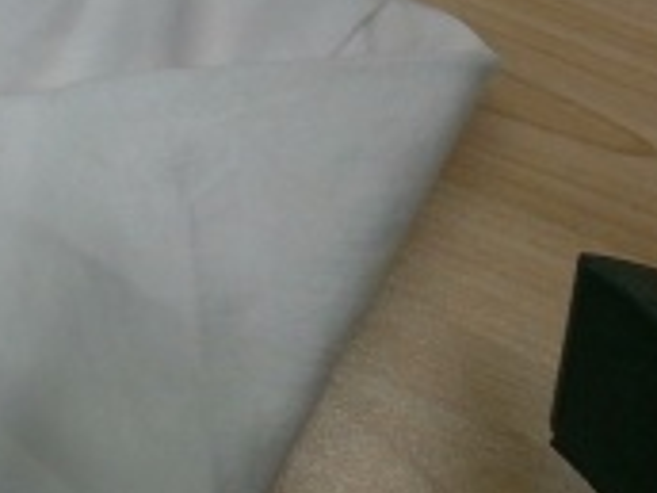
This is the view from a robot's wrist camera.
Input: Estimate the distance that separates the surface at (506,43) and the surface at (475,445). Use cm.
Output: 6.5
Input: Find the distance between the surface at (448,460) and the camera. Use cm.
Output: 11.9
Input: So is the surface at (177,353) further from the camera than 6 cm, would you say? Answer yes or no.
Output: Yes
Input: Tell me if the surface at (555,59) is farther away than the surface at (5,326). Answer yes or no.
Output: Yes
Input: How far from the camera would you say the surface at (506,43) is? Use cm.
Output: 14.3
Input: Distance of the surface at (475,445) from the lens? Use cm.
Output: 12.0
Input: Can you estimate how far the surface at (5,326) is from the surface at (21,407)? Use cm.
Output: 1.3
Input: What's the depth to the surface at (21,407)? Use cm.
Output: 11.0
